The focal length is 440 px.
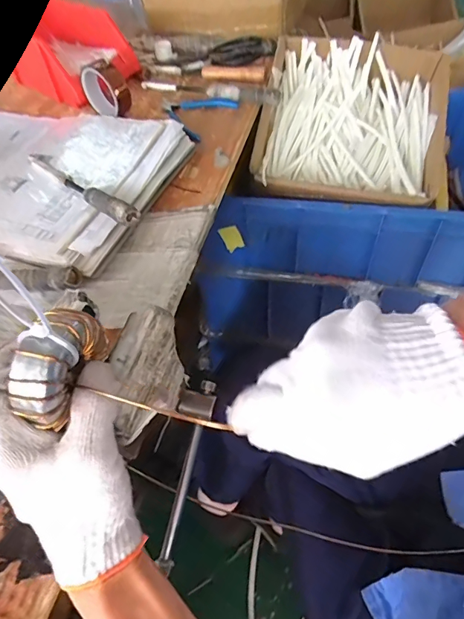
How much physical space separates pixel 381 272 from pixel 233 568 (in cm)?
74.3

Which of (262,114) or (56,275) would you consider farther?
(262,114)

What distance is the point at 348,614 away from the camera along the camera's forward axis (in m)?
0.42

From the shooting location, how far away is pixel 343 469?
9.83 inches

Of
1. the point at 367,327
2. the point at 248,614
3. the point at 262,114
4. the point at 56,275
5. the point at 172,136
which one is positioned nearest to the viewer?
the point at 367,327

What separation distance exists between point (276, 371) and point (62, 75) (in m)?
0.73

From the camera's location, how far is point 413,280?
833 millimetres

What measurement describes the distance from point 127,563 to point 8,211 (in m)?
0.48

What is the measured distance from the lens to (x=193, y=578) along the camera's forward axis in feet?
3.26

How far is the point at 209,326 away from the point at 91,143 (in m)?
0.53

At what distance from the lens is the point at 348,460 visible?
0.813 feet

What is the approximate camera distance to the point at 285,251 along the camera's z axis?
2.741ft

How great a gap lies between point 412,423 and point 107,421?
182mm

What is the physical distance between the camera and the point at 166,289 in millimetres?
527

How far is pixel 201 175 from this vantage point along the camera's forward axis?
660 millimetres

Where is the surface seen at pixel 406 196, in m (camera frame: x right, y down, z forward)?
(0.294, -0.191, 0.737)

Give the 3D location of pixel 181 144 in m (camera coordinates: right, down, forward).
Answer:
(-0.079, -0.256, 0.679)

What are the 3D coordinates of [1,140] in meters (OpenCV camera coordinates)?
(-0.381, -0.279, 0.724)

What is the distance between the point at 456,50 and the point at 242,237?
1235 mm

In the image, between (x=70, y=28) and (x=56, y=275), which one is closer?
(x=56, y=275)

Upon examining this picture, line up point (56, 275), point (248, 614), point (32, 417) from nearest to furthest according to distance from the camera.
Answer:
point (32, 417) < point (56, 275) < point (248, 614)

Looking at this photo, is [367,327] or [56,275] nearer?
[367,327]

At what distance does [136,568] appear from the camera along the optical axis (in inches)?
10.92
